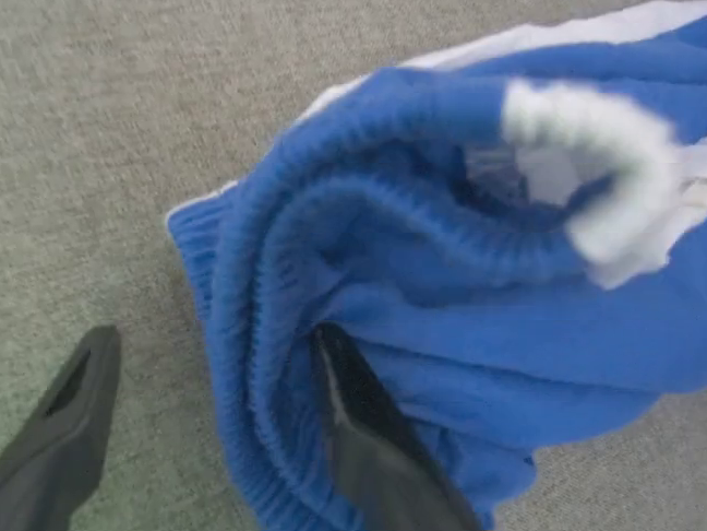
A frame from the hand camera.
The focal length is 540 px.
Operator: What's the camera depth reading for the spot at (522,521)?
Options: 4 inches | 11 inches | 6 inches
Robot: 6 inches
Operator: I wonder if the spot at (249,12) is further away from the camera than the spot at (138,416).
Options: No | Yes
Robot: Yes
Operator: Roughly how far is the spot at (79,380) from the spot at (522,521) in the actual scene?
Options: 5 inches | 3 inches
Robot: 5 inches
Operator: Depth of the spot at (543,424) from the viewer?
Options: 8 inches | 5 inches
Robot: 5 inches
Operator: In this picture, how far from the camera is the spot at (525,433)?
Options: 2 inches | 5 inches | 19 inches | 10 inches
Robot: 5 inches
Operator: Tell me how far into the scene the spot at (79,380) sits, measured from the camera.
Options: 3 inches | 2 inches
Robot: 3 inches
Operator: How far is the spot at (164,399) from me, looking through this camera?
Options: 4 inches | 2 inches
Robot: 4 inches
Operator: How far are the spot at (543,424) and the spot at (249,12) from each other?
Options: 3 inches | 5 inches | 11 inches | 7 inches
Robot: 5 inches
